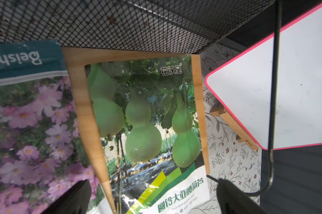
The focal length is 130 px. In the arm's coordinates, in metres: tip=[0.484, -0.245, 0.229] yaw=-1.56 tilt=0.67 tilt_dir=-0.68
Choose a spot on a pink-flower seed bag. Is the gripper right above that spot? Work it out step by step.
Pink-flower seed bag: pixel (22, 136)
Spot straight below the gripper: (131, 165)
Error right in the picture: about -0.081 m
Error up in the picture: about 0.035 m
Picture right, in the arm's axes = (cos(yaw), sin(yaw)) = (cos(-1.56), sin(-1.56)) = (0.011, -1.000)
Picture up, in the arm's axes = (-sin(yaw), cos(yaw)) = (1.000, 0.011)
Move = error right * picture right + error up * picture up = -0.081 * (0.011, -1.000) + 0.035 * (1.000, 0.011) = (0.034, 0.081) m
Target = tip + move = (0.484, -0.245) + (0.034, 0.081) = (0.518, -0.164) m
Length of the move = sqrt(0.034^2 + 0.081^2) = 0.088 m
Lined up (within 0.02 m)? 0.088 >= 0.02, so no
